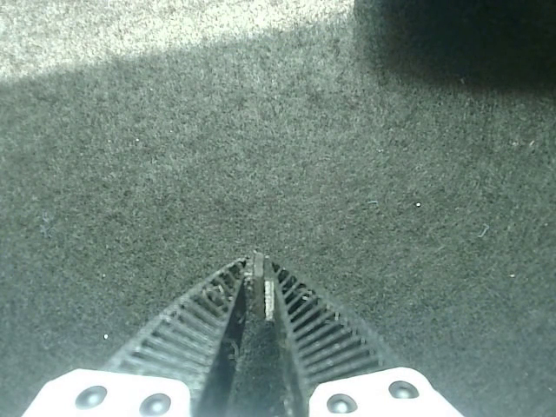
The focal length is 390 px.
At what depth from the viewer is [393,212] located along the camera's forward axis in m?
0.137

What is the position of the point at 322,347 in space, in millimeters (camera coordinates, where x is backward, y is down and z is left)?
(-91, 32, -8)

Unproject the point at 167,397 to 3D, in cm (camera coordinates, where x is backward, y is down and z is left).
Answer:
(-7.4, 3.5, 2.2)

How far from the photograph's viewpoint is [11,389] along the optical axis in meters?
0.143

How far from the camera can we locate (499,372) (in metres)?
0.128

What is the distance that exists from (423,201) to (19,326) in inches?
6.08

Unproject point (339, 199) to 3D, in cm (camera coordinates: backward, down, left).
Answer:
(-14.0, -0.3, -1.9)

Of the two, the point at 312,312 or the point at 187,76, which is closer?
the point at 312,312

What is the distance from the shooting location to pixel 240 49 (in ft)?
0.492

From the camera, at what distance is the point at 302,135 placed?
0.144 meters

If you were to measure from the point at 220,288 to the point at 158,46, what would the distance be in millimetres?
100

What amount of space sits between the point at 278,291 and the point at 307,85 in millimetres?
78

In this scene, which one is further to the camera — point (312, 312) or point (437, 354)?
point (437, 354)

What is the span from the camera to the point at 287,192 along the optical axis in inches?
5.58

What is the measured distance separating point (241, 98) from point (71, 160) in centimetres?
7.0

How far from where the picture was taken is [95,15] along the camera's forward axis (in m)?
0.157

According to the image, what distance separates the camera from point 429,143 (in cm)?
13.9

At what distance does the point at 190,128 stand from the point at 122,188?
34 millimetres

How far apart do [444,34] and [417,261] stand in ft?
0.272

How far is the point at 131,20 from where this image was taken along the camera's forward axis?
15.6 centimetres

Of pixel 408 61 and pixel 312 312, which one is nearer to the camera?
pixel 312 312
